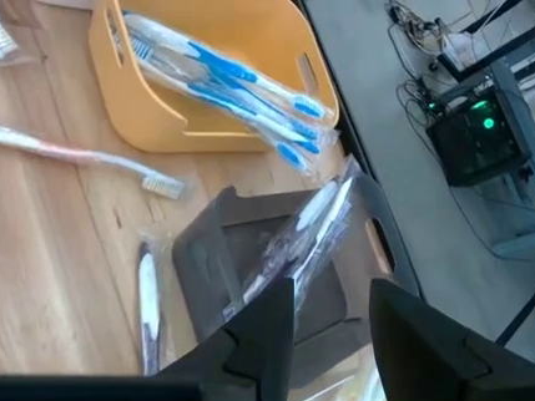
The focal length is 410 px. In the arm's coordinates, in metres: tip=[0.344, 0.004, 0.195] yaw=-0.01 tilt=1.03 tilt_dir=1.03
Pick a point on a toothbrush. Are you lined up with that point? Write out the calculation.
Toothbrush: pixel (165, 186)
Where the gripper would land if lowered vertically: (96, 372)
Gap right in the image ≈ 0.019 m
Gap up in the image ≈ 0.139 m
Image right, in the arm's axes = (cos(yaw), sin(yaw)) = (cos(-0.01), sin(-0.01)) = (1.000, -0.010)
Image up, in the arm's axes = (-sin(yaw), cos(yaw)) = (0.010, 1.000)
Move = gap right × image right + gap up × image up = 0.019 × (1.000, -0.010) + 0.139 × (0.010, 1.000) = (0.020, 0.139) m
Target = tip + move = (0.344, 0.004) + (0.020, 0.139) = (0.364, 0.143) m
Length of the move = √(0.020² + 0.139²) = 0.140 m
Lined up (within 0.02 m)? 0.140 ≥ 0.02, so no
